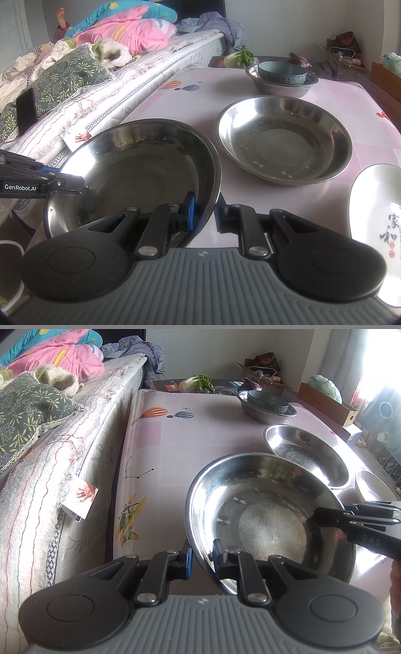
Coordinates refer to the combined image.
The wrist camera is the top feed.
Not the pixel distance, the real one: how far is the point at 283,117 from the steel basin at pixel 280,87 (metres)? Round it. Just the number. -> 0.07
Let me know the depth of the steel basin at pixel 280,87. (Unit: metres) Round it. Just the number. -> 0.33
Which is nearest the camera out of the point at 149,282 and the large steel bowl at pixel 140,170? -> point at 149,282
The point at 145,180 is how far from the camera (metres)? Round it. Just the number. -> 0.19
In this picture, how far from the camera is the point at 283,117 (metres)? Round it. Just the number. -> 0.30
